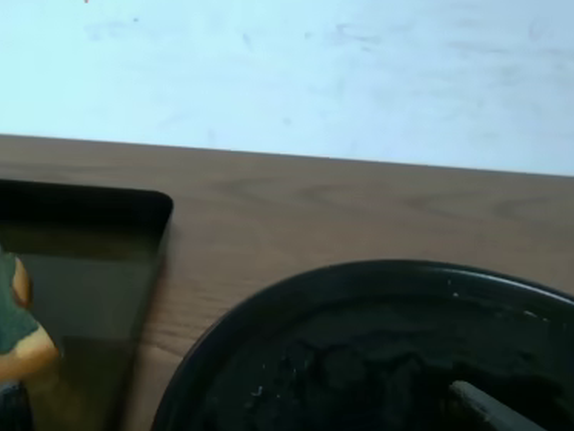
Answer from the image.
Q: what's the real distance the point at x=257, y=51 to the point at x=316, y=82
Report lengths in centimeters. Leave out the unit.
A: 7.5
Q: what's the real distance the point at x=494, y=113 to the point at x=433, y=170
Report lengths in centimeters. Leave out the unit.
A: 9.3
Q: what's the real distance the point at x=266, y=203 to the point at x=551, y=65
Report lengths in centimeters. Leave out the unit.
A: 35.5
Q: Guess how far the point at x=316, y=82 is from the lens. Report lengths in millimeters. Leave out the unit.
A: 585
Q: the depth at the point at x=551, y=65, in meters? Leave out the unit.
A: 0.587
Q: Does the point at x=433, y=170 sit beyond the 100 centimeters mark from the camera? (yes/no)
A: No
